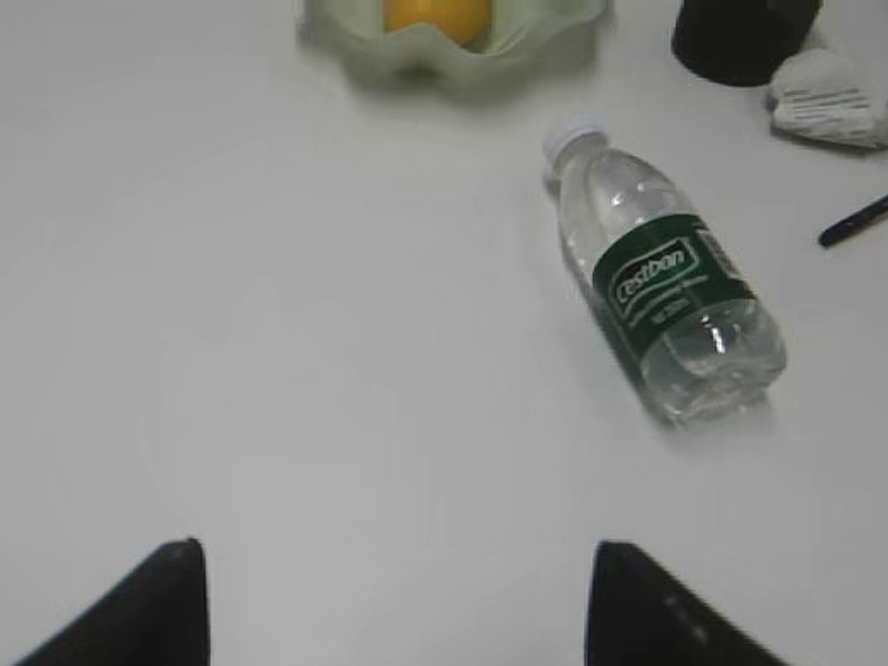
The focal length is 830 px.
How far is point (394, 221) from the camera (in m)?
0.470
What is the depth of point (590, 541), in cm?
36.4
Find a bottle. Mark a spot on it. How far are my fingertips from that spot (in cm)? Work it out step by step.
Where the fingertips would meet: pixel (392, 600), depth ≈ 12.0 cm
Bottle: pixel (691, 323), depth ≈ 36.6 cm
Forward = object depth − fingertip depth = 36.6 − 12.0 = 24.6 cm
Right of the fingertips ≈ 13.5 cm
Down from the fingertips ≈ -5.6 cm
Straight-line distance = √(forward² + right² + down²) = √(24.6² + 13.5² + (-5.6)²) = 28.6 cm
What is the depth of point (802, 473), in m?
0.379
